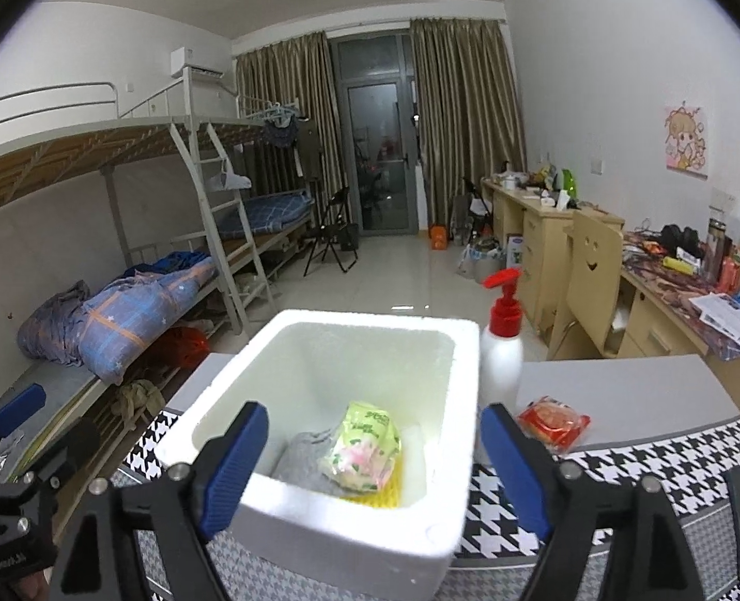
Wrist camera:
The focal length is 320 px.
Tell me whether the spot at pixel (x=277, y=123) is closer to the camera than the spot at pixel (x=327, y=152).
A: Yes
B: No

A

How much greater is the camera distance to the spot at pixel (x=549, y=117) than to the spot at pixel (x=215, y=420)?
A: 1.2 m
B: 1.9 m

B

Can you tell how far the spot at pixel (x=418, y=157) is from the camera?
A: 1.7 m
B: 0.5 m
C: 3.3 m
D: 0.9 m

C

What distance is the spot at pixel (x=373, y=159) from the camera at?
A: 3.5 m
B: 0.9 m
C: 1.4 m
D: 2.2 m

A

